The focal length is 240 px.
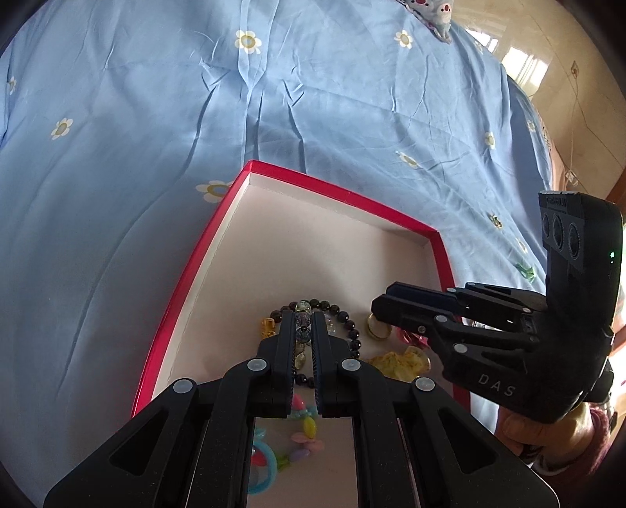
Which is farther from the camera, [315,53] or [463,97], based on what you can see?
[463,97]

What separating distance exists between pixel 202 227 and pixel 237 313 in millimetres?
76

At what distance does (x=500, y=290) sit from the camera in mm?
139

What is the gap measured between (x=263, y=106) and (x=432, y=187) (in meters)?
0.289

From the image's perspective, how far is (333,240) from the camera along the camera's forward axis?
0.696 ft

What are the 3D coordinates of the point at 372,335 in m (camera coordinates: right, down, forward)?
(0.053, 0.058, 0.167)

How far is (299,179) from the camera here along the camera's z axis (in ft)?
0.707

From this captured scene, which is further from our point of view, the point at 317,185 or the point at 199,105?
the point at 199,105

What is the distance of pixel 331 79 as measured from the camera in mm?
327

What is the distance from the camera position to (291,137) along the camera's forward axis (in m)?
0.285

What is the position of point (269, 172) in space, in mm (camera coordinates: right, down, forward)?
(-29, -78, 212)

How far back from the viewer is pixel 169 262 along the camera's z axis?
150mm

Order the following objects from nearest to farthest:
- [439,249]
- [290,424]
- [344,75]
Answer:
[290,424], [439,249], [344,75]

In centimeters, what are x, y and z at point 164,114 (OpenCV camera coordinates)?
(-19.3, -20.2, 25.7)

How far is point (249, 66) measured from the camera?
270 millimetres

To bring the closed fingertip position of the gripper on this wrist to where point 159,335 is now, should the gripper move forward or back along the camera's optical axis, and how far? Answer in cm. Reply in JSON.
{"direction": "back", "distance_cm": 2.8}

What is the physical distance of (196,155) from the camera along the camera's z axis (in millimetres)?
248

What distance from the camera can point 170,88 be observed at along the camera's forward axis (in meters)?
0.249

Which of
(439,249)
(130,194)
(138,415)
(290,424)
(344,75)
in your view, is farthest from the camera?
(344,75)

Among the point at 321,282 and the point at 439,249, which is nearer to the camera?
the point at 321,282

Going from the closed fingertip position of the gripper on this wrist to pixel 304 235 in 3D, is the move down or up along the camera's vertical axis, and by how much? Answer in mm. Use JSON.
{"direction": "up", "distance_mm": 53}

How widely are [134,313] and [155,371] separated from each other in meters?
0.046

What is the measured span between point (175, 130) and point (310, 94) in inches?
8.51

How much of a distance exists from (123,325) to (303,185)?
18.8cm

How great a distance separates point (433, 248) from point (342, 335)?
15.1cm

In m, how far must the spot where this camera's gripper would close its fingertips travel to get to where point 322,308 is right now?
0.040

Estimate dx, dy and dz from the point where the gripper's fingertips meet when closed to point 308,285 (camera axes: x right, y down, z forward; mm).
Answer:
(5, -13, 47)
